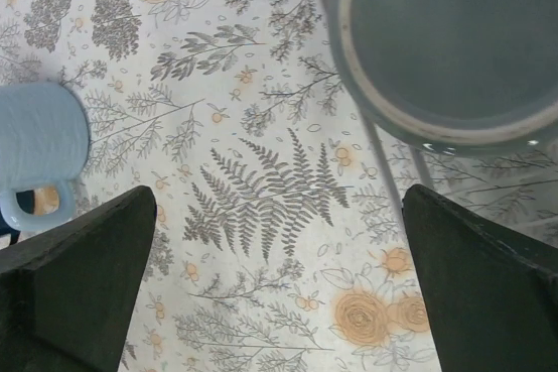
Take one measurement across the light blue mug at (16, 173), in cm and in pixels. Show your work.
Physical size ≈ 12.4 cm
Opposite edges: (7, 85), (22, 230)
Size in pixels = √((22 - 7)² + (230 - 85)²) = 146 px
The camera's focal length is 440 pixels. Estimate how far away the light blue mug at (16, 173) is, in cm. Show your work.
Distance = focal length · physical size / size in pixels = 440 · 12.4 / 146 = 37.4 cm
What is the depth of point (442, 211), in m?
0.11
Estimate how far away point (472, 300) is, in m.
0.10
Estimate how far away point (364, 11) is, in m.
0.16
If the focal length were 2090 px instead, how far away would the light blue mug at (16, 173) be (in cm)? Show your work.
Distance = focal length · physical size / size in pixels = 2090 · 12.4 / 146 = 177.5 cm
